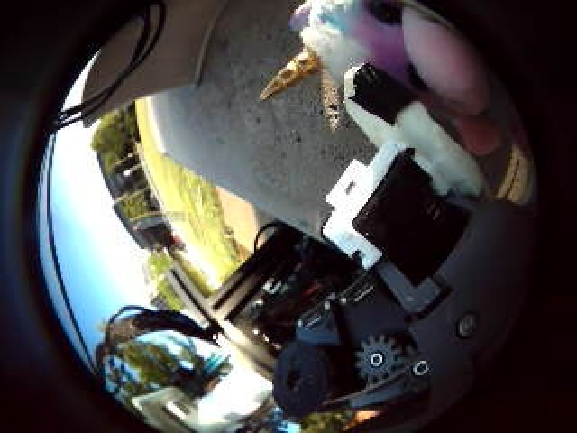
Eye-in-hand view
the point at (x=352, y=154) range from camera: 9.1 centimetres
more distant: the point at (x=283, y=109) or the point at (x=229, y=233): the point at (x=229, y=233)
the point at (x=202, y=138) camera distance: 18.3 centimetres
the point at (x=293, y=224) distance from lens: 18.5 centimetres
